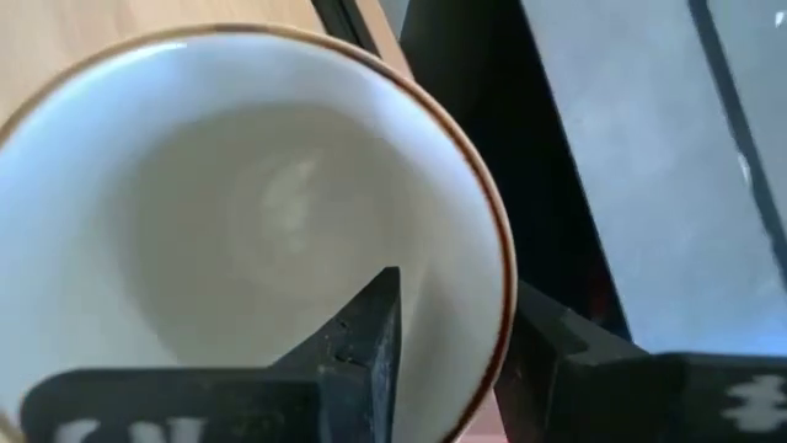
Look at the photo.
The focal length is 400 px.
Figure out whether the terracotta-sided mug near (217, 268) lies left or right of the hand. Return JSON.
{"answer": "left"}

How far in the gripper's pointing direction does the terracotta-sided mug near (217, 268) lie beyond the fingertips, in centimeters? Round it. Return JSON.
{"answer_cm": 2}

